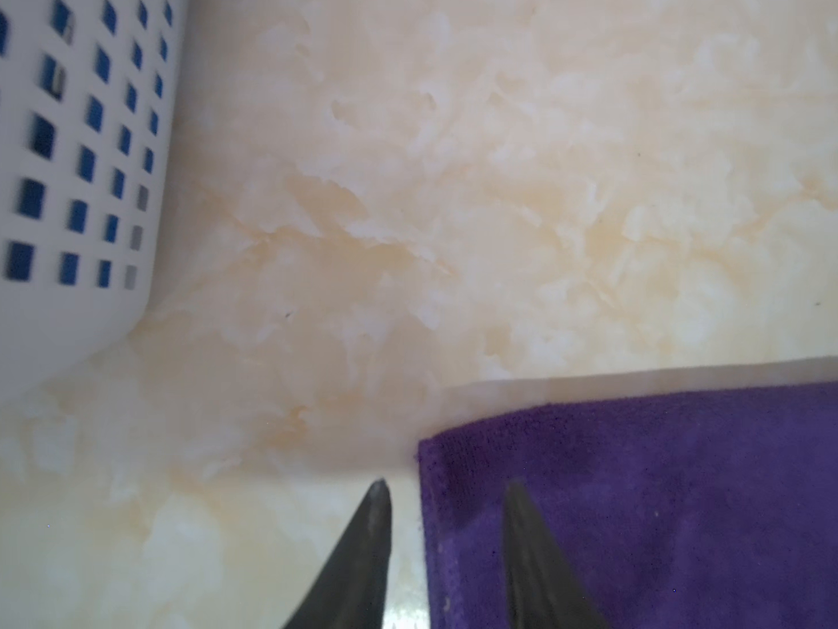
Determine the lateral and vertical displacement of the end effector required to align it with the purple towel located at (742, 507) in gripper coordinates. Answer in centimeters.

right: 10.0 and down: 3.1

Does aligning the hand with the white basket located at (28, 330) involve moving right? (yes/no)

No

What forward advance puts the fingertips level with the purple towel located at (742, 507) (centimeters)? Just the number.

2.0

